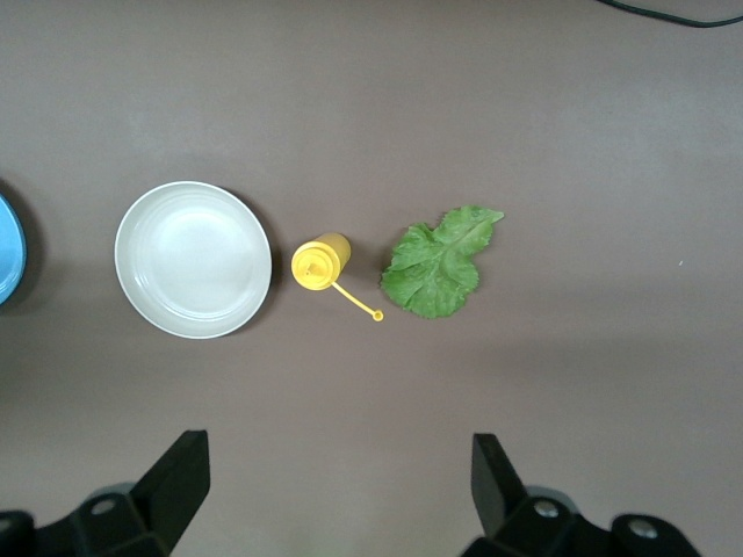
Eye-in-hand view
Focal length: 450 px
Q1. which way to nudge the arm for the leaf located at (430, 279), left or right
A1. Going by the photo, right.

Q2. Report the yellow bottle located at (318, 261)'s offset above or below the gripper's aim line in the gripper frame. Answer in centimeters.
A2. It's 4.6 centimeters up.

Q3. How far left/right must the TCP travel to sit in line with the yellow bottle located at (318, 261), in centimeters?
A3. Around 4.0 centimeters left.

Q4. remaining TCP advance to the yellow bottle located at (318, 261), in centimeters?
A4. Looks like 27.4 centimeters.

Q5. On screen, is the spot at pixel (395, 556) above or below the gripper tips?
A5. In the photo, the spot at pixel (395, 556) is below the gripper tips.

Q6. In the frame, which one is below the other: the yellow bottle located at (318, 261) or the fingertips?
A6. In the frame, the fingertips are below the yellow bottle located at (318, 261).

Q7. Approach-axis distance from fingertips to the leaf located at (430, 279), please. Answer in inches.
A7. 16.3 inches.

